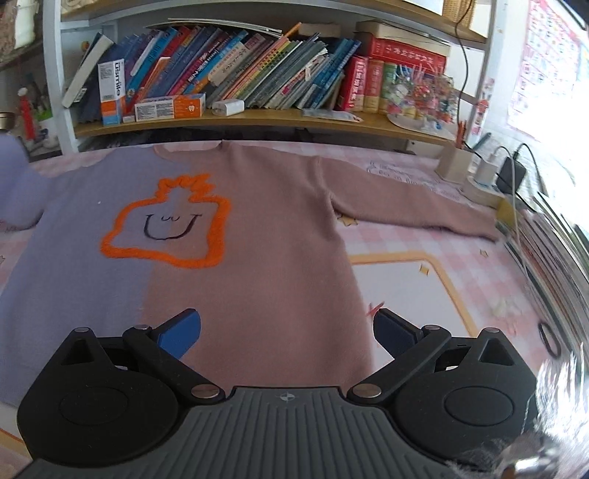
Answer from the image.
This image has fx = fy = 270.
sweater visible? (yes/no)
Answer:
Yes.
When you look at this photo, can you tell me which of the two, the pink checked cloth at column 497, row 265 or the spot at pixel column 156, row 418, is positioned farther away from the camera that took it?
Answer:
pink checked cloth at column 497, row 265
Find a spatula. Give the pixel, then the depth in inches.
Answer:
Spatula not found.
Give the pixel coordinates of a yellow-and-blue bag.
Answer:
Yellow-and-blue bag not visible.
please estimate depth for the bookshelf at column 258, row 118
(Unit: inches) A rough figure will do. Number only.
Answer:
20
